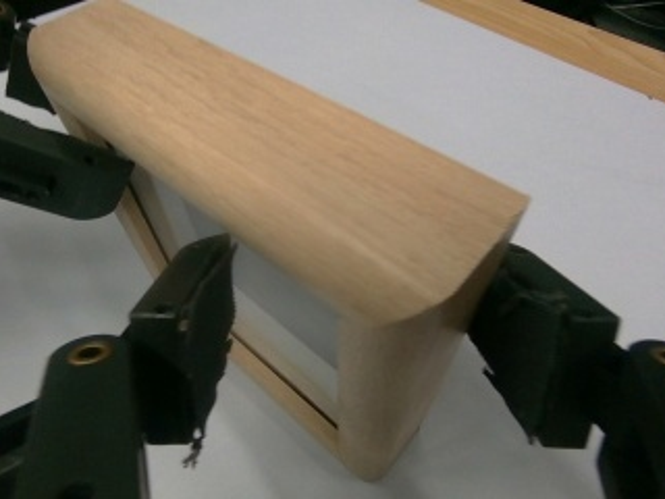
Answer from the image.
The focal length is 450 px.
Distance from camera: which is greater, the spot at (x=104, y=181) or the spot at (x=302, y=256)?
the spot at (x=104, y=181)
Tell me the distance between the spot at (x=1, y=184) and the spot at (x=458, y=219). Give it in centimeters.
11.3 cm
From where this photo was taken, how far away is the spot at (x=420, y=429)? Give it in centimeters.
16.5 cm
